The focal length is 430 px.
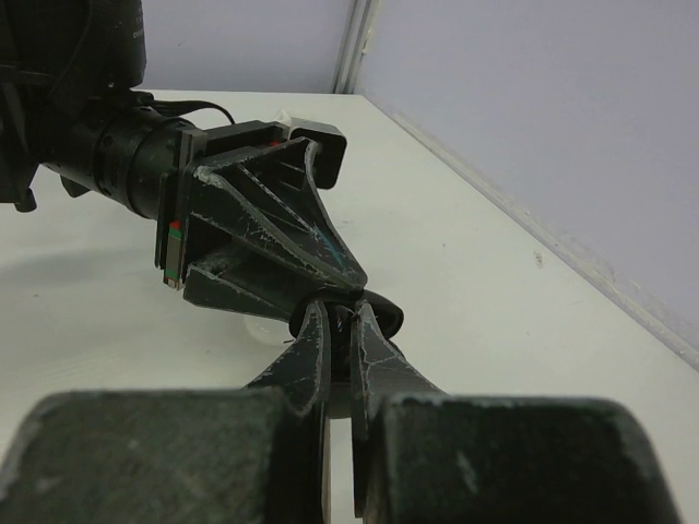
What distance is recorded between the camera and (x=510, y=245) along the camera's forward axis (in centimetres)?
51.0

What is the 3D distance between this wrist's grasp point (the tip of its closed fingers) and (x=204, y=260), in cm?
7.9

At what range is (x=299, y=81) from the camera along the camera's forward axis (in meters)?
0.745

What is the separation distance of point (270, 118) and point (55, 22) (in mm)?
430

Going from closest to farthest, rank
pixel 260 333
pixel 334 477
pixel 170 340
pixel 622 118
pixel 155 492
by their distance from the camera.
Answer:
pixel 155 492
pixel 334 477
pixel 170 340
pixel 260 333
pixel 622 118

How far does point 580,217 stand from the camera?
1.624ft

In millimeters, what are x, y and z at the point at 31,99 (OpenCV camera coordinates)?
(-161, -83, 213)

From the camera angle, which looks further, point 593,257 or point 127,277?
point 593,257

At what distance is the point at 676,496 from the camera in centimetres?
30.9

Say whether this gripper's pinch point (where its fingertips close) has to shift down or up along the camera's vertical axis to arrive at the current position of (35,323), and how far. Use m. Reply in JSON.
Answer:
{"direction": "down", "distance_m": 0.023}

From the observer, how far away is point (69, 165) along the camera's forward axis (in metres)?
0.224

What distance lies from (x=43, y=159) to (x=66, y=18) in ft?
0.264

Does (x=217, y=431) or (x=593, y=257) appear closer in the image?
(x=217, y=431)

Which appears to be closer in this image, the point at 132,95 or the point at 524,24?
the point at 132,95

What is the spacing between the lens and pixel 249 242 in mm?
172

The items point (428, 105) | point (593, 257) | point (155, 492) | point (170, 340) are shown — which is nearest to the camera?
point (155, 492)

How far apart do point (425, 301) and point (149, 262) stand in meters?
0.242

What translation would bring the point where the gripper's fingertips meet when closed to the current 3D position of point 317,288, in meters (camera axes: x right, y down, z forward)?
(-0.011, -0.007, 0.022)

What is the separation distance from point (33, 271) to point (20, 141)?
130 mm

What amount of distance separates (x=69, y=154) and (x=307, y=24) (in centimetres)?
57.4

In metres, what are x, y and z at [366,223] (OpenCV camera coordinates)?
(0.019, -0.044, 0.467)

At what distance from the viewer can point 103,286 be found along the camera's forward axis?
317mm

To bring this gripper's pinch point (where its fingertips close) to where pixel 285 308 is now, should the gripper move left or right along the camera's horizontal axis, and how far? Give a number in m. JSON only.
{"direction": "left", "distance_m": 0.025}

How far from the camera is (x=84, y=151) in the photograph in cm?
21.6

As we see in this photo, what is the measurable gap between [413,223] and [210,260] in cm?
33.1

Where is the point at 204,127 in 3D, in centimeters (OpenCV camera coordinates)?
(-18.2, -17.2, 53.5)

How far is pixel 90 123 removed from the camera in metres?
0.214
